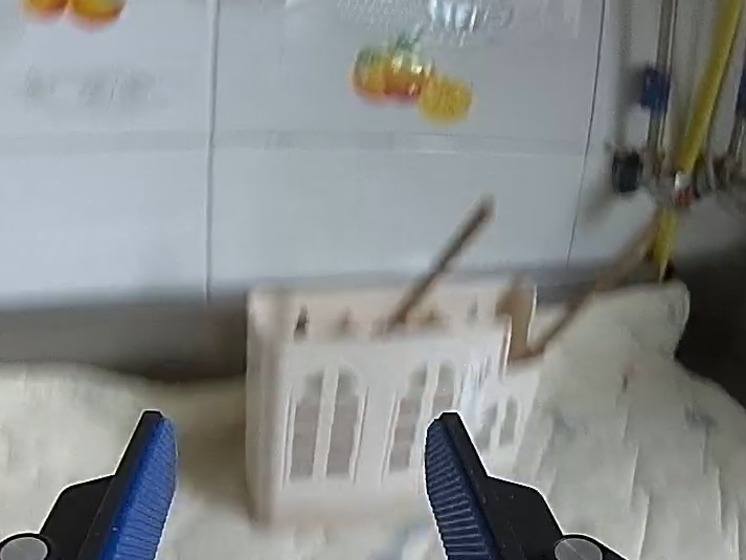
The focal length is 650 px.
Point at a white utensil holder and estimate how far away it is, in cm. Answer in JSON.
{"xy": [377, 425], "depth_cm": 37.0}
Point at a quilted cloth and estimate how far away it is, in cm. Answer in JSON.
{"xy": [1, 456], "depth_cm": 40.2}
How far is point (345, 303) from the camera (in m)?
0.408
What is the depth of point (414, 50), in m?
0.450
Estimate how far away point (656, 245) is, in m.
0.592
